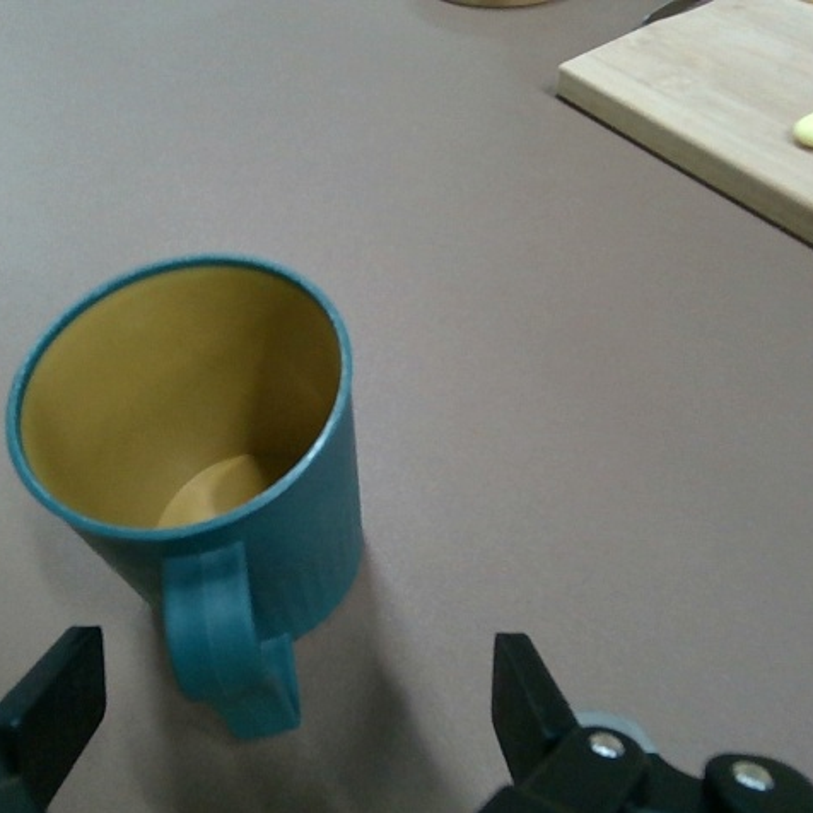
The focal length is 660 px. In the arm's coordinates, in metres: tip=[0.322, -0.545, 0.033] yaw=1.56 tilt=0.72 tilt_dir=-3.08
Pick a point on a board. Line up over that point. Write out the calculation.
Board: pixel (748, 111)
Spot straight below the gripper: (319, 708)
Offset right in the image ≈ 0.218 m
Offset up in the image ≈ 0.269 m
Image right, in the arm's axes = (cos(yaw), sin(yaw)) = (cos(1.56), sin(1.56)) = (0.011, 1.000)
Image up, in the arm's axes = (-sin(yaw), cos(yaw)) = (-1.000, 0.011)
Move = offset right × image right + offset up × image up = 0.218 × (0.011, 1.000) + 0.269 × (-1.000, 0.011) = (-0.267, 0.221) m
Goal = tip + move = (0.322, -0.545) + (-0.267, 0.221) = (0.055, -0.324) m
Length of the move = √((-0.267)² + 0.221²) = 0.347 m
Lined up already (within 0.02 m)? 0.347 ≥ 0.02, so no
